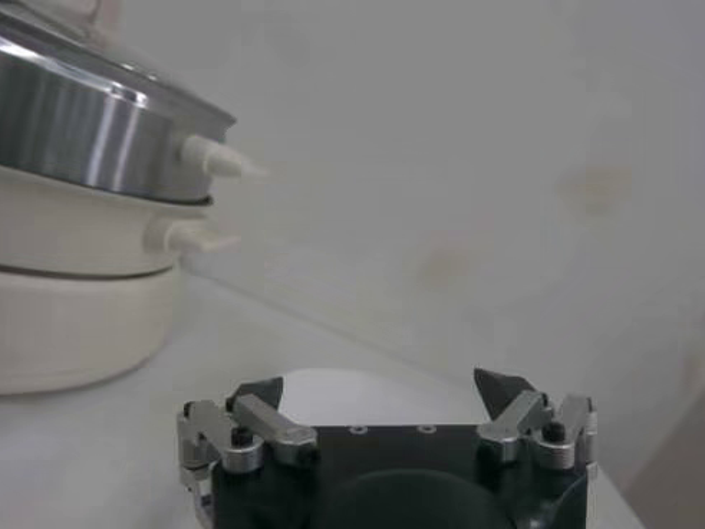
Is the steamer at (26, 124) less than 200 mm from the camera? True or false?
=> false
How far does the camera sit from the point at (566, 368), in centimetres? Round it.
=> The depth is 66 cm.
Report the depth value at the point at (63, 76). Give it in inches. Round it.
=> Maybe 10 in.
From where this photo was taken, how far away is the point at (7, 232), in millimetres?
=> I'd say 263 mm.
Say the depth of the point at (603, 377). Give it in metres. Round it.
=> The point at (603, 377) sits about 0.66 m away.
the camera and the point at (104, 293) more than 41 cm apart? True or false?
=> false
